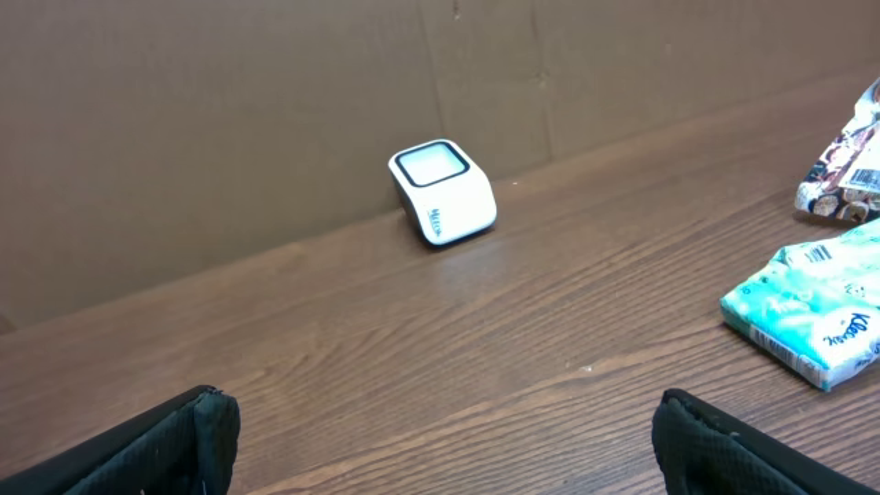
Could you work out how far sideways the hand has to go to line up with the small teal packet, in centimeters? 22.6 centimetres to the right
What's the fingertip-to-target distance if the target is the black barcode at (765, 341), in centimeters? roughly 27.9 centimetres
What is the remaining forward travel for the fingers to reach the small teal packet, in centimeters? roughly 16.1 centimetres
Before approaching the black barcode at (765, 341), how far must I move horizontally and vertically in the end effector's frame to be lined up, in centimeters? 20.6 centimetres to the right, then 10.4 centimetres down
